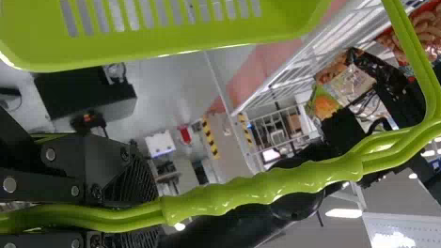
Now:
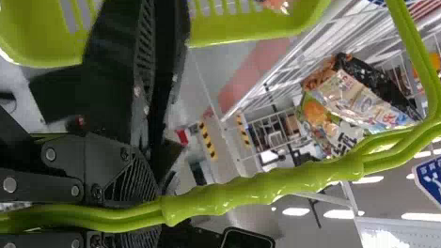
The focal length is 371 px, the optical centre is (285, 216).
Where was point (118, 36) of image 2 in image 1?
moved
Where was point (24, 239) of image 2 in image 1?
on the gripper
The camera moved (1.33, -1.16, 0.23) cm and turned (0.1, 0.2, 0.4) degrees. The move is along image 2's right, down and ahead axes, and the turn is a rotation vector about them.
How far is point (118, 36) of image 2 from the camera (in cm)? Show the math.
Same point in image 1: it moved, so can't triangulate
Depth ≈ 15.8 cm
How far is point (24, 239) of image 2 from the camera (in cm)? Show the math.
Same point in image 1: it moves with the camera, so can't triangulate
Depth ≈ 11.5 cm
